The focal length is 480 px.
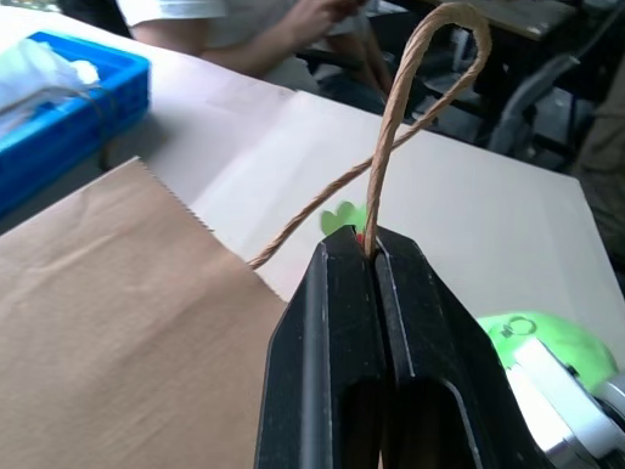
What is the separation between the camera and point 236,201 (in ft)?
1.435

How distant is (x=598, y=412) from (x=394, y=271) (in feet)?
0.593

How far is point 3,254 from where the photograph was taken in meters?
0.149

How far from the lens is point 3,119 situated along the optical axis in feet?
1.168

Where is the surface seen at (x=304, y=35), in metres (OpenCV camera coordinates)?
(-0.014, -0.356, 0.847)

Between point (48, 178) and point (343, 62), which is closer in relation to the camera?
point (48, 178)

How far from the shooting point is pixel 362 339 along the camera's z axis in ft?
0.207

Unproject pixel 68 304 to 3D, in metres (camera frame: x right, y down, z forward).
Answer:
(-0.071, 0.020, 0.141)

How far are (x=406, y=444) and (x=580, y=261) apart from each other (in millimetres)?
482

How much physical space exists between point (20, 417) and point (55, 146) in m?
0.304

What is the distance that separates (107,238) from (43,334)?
3.5 centimetres

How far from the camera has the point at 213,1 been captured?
0.762 metres

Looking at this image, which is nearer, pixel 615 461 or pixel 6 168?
pixel 615 461

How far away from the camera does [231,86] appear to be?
2.071ft

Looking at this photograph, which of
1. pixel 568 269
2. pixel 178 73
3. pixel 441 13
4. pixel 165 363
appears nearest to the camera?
pixel 441 13

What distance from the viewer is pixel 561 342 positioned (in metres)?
0.312

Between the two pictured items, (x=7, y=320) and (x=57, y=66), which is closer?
(x=7, y=320)

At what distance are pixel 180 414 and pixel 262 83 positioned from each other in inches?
23.50

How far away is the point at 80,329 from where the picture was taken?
137mm

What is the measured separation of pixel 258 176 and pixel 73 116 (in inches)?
6.69

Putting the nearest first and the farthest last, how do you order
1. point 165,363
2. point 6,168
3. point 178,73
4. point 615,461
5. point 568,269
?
point 165,363, point 615,461, point 6,168, point 568,269, point 178,73

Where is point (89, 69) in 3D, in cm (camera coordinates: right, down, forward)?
(-20.4, -15.1, 43.7)

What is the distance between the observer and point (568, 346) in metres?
0.308
